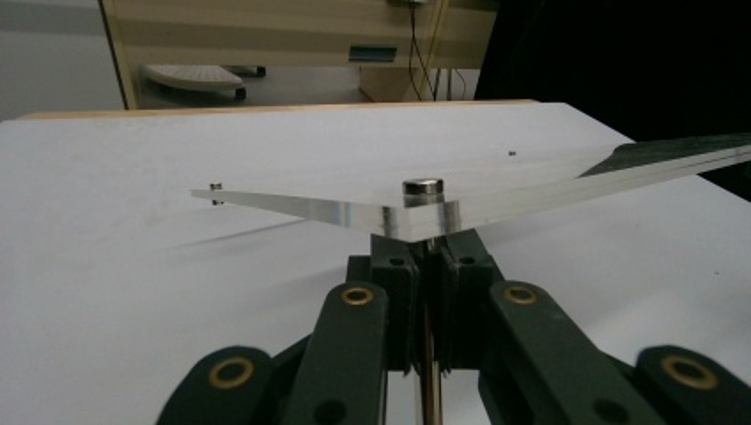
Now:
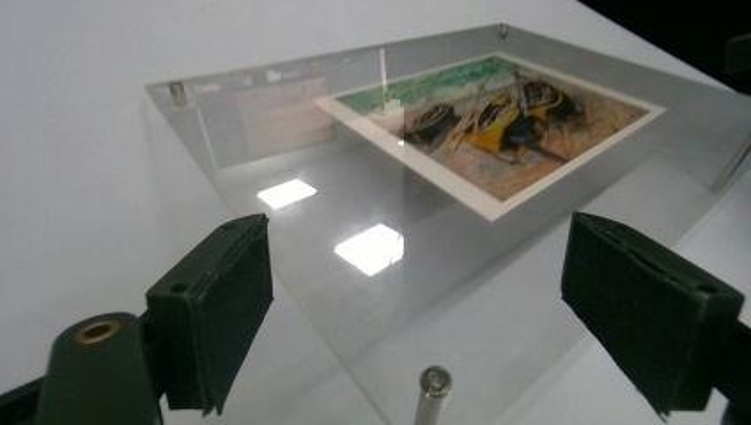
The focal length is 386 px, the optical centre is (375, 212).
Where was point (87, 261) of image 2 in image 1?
[300, 266]
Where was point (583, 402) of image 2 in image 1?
hidden
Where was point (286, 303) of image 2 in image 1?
hidden
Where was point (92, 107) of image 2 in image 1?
[294, 185]
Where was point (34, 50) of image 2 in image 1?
[262, 152]
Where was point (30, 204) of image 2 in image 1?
[269, 233]
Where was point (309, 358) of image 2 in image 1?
hidden
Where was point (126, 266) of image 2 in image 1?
[320, 272]
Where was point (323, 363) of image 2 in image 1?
hidden
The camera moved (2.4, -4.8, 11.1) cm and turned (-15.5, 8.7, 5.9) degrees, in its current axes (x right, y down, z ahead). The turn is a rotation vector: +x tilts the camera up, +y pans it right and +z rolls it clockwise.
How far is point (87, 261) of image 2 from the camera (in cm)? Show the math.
In image 1: (300, 266)
Lens distortion: small
Without the rotation = (300, 266) rotated by (15.5, -8.7, -5.9) degrees = (238, 172)
Parallax in x = 238 - 87 = 151 px
Pixels from centre = 238 - 375 = -137 px
Depth = (focal length · move right - pixels from centre · move ahead) / parallax = (386 · 2.4 - (-137) · 11.1) / 151 = (926.4 - (-1520.7)) / 151 = 2447.1 / 151 = 16.2 cm
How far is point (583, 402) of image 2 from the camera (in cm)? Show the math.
In image 1: hidden, so can't triangulate
Depth by eye ≈ 16.4 cm
